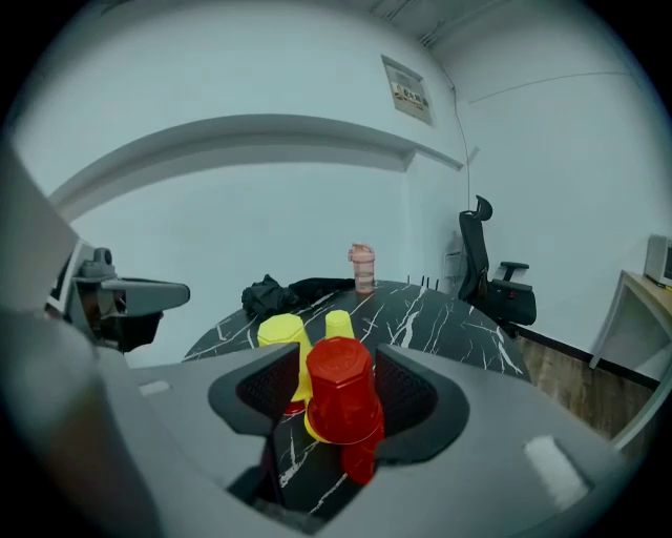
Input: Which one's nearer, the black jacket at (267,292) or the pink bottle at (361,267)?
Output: the black jacket
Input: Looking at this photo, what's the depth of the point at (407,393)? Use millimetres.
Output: 61 millimetres
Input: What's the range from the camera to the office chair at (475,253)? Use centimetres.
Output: 85.7 centimetres
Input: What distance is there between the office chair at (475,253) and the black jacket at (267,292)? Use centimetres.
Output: 120.6 centimetres
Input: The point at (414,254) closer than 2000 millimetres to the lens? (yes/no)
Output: yes
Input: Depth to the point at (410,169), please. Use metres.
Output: 0.940 metres
